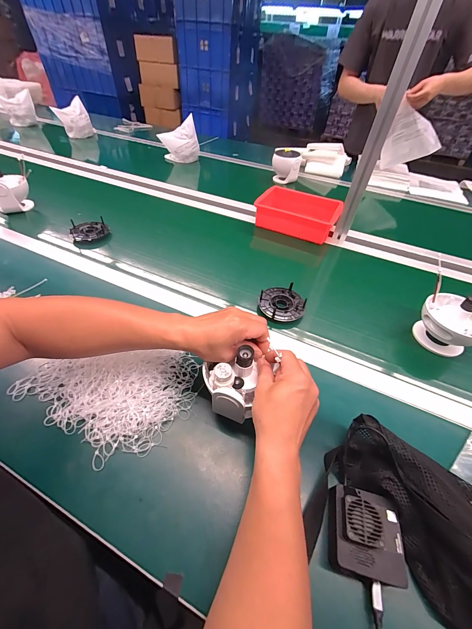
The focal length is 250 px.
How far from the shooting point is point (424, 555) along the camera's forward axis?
0.275 metres

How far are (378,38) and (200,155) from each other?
86.1 centimetres

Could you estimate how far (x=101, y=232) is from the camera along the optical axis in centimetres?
70.7

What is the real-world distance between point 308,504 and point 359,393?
0.196 m

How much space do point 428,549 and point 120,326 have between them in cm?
43.4

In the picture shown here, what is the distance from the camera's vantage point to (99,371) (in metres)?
0.405

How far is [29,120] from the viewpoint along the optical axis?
4.682 ft

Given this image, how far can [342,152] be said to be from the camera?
1133 mm

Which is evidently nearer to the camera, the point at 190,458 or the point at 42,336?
the point at 42,336

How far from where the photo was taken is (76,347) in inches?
13.01

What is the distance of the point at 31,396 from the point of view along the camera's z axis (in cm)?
39.9

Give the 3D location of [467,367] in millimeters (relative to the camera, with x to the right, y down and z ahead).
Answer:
(444, 102, 483)

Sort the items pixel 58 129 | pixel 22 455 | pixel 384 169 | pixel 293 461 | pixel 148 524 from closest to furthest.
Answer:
pixel 293 461 < pixel 148 524 < pixel 22 455 < pixel 384 169 < pixel 58 129

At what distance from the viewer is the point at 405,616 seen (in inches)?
11.09

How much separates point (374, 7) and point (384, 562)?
1.673 meters

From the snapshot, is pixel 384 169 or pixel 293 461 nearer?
pixel 293 461

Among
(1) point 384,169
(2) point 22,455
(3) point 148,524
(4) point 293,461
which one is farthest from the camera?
(1) point 384,169

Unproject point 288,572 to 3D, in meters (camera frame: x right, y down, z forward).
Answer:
(0.045, 0.223, 0.218)

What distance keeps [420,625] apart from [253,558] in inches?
8.78

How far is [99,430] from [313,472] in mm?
309

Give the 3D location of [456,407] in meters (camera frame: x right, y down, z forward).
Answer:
(0.363, 0.153, 0.415)

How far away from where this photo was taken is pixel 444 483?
290 mm
